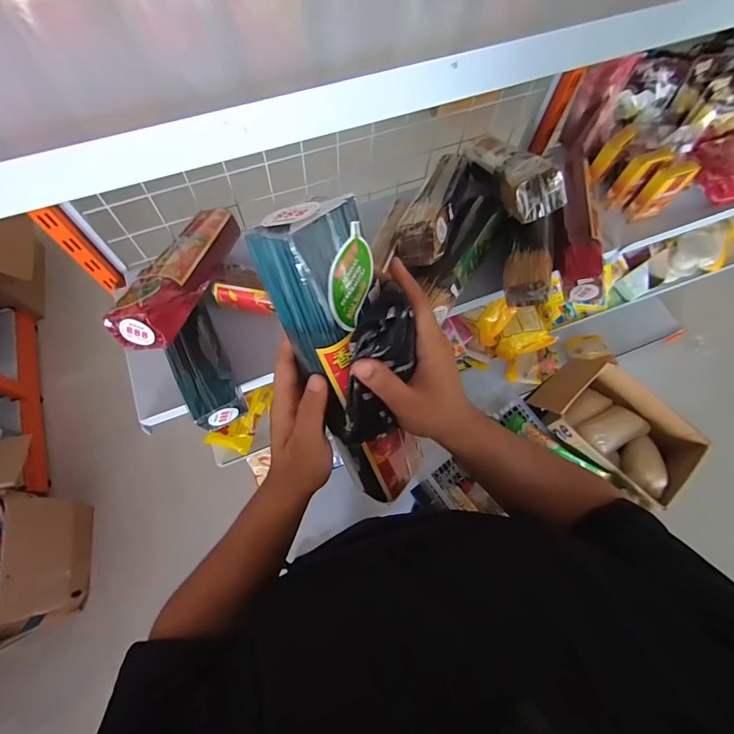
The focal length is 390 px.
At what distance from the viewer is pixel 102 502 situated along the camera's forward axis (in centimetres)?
190.0

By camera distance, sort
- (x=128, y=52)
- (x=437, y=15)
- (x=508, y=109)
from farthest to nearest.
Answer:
(x=508, y=109) > (x=437, y=15) > (x=128, y=52)

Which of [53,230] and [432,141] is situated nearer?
[53,230]

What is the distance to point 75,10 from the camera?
13.40 inches

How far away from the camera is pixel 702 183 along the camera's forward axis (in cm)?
76.2

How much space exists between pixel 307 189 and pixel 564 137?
0.56m

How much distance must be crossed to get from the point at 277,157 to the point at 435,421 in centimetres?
52.8

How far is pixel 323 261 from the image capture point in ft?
0.81

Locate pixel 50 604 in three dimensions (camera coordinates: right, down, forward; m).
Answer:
(-0.855, 0.639, 1.043)

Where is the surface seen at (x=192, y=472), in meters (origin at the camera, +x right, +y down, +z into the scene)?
(-0.701, 0.425, 1.558)

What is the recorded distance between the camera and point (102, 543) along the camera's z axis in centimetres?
204.1

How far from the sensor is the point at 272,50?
40.0cm

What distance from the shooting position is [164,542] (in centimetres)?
151.5

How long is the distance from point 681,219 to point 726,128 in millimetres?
167

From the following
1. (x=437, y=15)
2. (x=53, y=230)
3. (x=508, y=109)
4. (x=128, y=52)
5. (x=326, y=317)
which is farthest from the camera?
(x=508, y=109)

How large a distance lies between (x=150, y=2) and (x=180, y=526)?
1.61m

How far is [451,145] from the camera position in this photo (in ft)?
2.42

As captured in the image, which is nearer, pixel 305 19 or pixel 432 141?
pixel 305 19

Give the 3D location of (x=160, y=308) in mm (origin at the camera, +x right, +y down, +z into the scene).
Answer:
(-248, -70, 464)

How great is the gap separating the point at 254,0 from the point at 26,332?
5.346ft

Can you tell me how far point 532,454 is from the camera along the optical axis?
0.37 metres

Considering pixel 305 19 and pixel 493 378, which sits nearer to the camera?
pixel 305 19

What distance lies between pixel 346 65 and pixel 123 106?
0.840 feet
